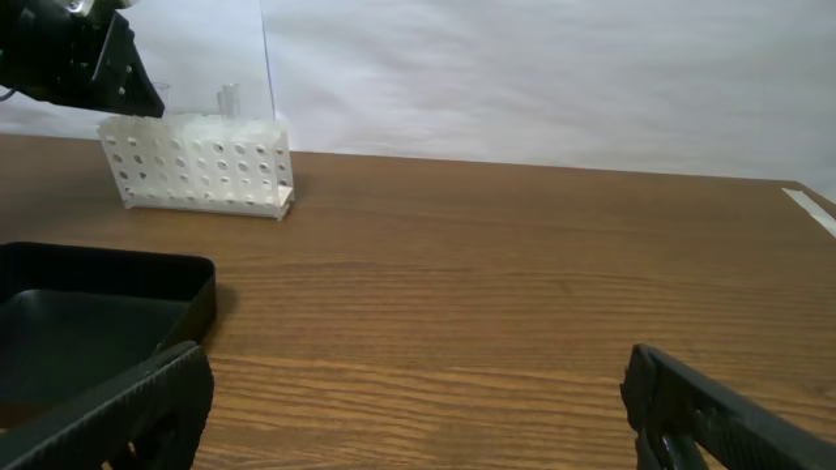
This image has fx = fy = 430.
The lateral move that lines the hand up with the white perforated rack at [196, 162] is 23.2 cm to the left.
The forward offset of the white perforated rack from the gripper's fingertips along the gripper's pointing direction is 34.5 cm.
